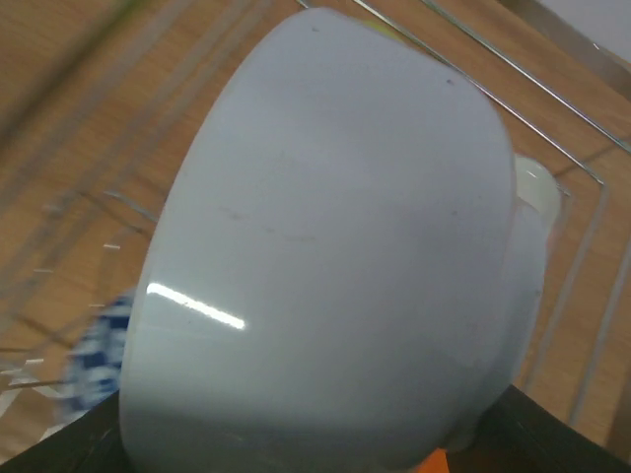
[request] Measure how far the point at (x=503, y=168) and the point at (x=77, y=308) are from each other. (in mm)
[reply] ~258 mm
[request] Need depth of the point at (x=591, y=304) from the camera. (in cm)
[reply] ~31.9 cm
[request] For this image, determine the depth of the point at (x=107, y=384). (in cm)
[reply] ~13.4 cm
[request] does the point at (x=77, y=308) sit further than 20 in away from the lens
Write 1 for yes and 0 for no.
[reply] 0
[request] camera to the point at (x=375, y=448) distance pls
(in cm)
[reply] ~6.1 cm
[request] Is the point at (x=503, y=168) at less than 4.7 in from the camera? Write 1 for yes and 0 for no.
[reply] 1
